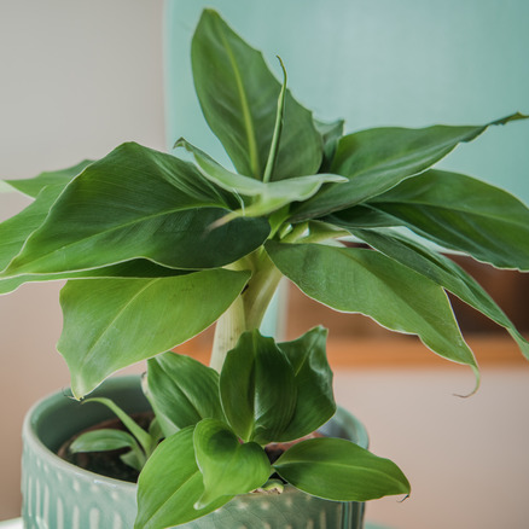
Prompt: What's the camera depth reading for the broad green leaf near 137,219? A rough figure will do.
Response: 66 cm.

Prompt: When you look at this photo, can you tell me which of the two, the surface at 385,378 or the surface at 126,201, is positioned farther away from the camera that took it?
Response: The surface at 385,378 is further.

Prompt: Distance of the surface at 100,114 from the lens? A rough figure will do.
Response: The surface at 100,114 sits about 155 cm away.

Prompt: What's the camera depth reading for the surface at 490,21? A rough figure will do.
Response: Close to 98 cm.

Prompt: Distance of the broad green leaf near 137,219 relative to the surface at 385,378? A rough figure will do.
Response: About 111 cm.

